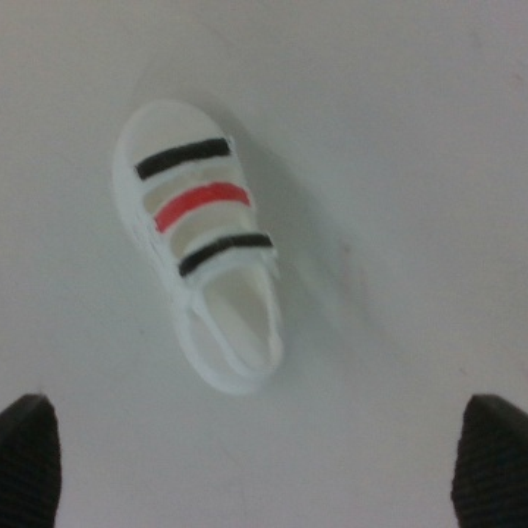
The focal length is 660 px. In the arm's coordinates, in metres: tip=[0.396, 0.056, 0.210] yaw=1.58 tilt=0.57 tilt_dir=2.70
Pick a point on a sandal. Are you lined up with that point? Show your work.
Sandal: pixel (184, 197)
Spot straight below the gripper: (131, 404)
Offset right in the image ≈ 0.013 m
Offset up in the image ≈ 0.083 m
Image right, in the arm's axes = (cos(yaw), sin(yaw)) = (cos(1.58), sin(1.58)) = (-0.009, 1.000)
Image up, in the arm's axes = (-sin(yaw), cos(yaw)) = (-1.000, -0.009)
Move = offset right × image right + offset up × image up = 0.013 × (-0.009, 1.000) + 0.083 × (-1.000, -0.009) = (-0.083, 0.012) m
Goal = tip + move = (0.396, 0.056) + (-0.083, 0.012) = (0.313, 0.068) m
Length of the move = √((-0.083)² + 0.012²) = 0.084 m
Lined up (within 0.02 m)? 0.084 ≥ 0.02, so no
